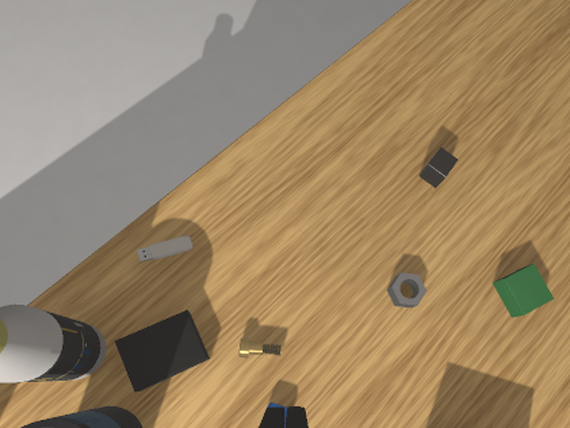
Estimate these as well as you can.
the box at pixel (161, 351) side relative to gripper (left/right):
left
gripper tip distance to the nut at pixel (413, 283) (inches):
13.0
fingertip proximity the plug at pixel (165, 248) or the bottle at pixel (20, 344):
bottle
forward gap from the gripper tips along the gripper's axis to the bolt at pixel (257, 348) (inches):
9.5
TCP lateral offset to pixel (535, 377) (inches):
9.4 right
